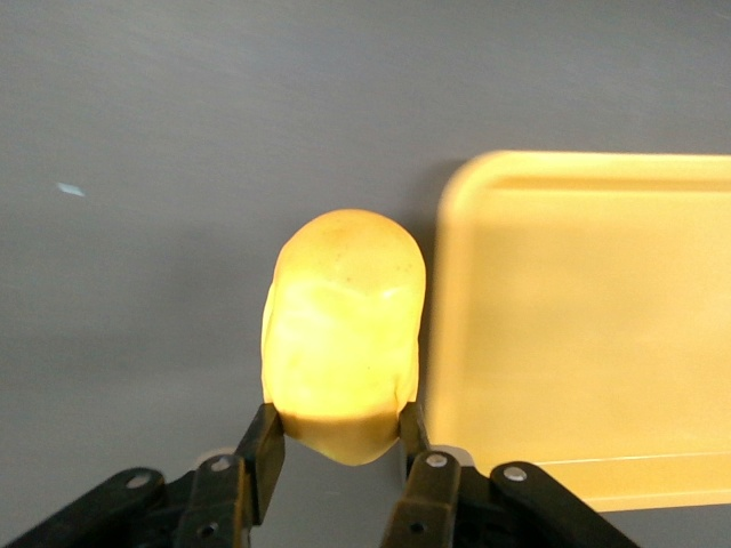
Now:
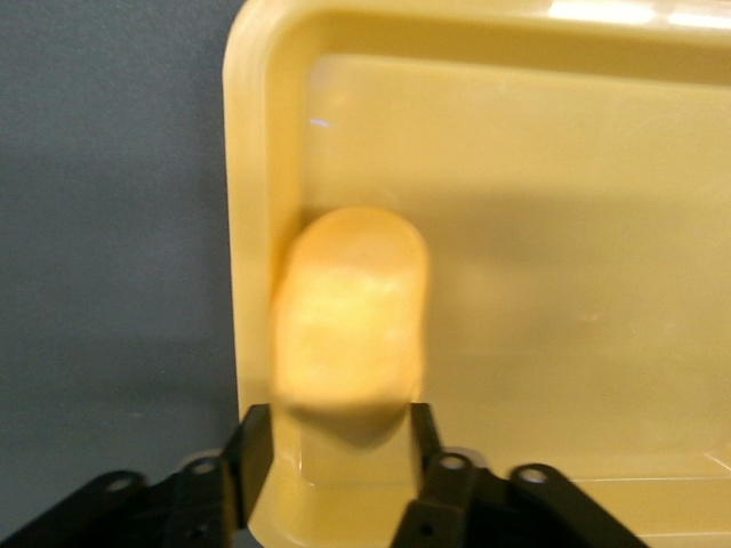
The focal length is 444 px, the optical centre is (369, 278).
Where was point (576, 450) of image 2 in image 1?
[644, 436]
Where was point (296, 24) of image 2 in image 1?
[485, 184]
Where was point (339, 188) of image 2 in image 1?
[493, 269]
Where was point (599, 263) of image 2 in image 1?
[654, 305]
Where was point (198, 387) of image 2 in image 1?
hidden
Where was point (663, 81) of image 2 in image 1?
[689, 192]
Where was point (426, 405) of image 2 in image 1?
on the gripper
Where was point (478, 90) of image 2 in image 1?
[577, 205]
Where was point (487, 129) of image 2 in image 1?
[582, 227]
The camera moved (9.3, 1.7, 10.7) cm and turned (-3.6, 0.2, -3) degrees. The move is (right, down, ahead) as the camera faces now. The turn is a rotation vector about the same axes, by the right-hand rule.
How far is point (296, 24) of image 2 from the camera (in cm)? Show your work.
Same point in image 1: (485, 184)
Lens distortion: small
Without the rotation = (485, 184) rotated by (3.6, -0.2, 3) degrees = (491, 161)
Shift in x = 491 − 296 = 195 px
Pixels from centre = 491 − 369 = 122 px
Depth = (focal length × move right − pixels from centre × move ahead) / shift = (444 × 9.3 − 122 × 10.7) / 195 = (4129.2 − 1305.4) / 195 = 2823.8 / 195 = 14.5 cm
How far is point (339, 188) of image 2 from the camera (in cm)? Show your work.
Same point in image 1: (493, 269)
Lens distortion: small
Without the rotation = (493, 269) rotated by (3.6, -0.2, 3) degrees = (493, 248)
Shift in x = 493 − 339 = 154 px
Pixels from centre = 493 − 369 = 124 px
Depth = (focal length × move right − pixels from centre × move ahead) / shift = (444 × 9.3 − 124 × 10.7) / 154 = (4129.2 − 1326.8) / 154 = 2802.4 / 154 = 18.2 cm
